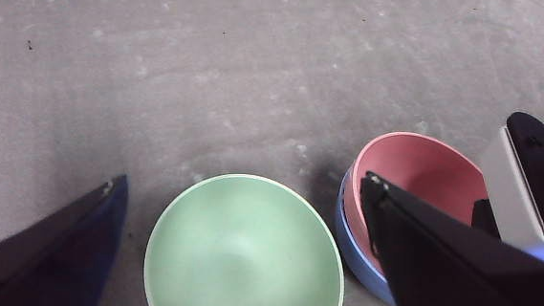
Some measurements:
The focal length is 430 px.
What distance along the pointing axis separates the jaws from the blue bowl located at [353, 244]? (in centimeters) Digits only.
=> 18
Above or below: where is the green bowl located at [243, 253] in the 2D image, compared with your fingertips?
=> below
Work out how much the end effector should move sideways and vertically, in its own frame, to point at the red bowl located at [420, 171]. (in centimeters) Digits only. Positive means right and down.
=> 17, 14
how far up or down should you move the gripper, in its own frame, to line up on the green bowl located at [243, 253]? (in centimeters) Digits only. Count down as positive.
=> 19
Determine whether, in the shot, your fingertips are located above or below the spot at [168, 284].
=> above
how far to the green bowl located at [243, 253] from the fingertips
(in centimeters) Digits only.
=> 28
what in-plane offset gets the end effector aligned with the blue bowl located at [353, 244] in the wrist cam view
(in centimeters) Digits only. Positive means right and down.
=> 9, 17
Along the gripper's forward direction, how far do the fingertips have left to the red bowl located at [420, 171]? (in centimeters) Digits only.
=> 25
